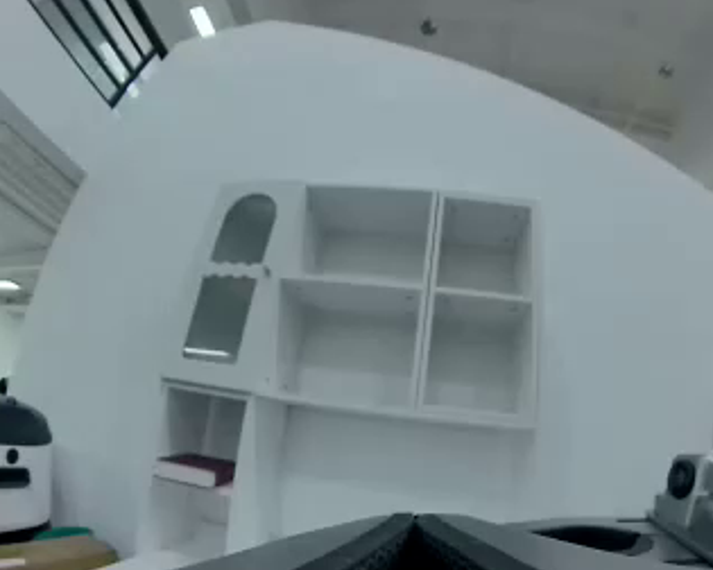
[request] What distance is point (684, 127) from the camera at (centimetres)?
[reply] around 328 centimetres
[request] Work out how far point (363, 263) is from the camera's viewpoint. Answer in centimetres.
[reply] around 117 centimetres
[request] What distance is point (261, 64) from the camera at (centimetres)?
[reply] around 195 centimetres
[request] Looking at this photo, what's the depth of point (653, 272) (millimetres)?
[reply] around 993 millimetres
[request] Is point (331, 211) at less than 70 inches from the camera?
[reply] yes
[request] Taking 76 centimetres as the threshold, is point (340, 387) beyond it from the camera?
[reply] yes
